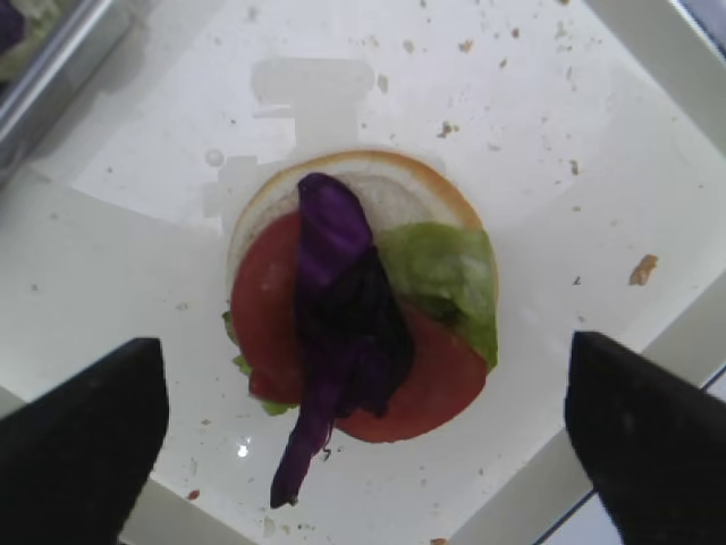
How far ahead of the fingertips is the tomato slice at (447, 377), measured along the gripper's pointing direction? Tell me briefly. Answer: Roughly 5.1 cm.
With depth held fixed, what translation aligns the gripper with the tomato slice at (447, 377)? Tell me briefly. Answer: 2.7 cm right and 3.6 cm down, then it's aligned.
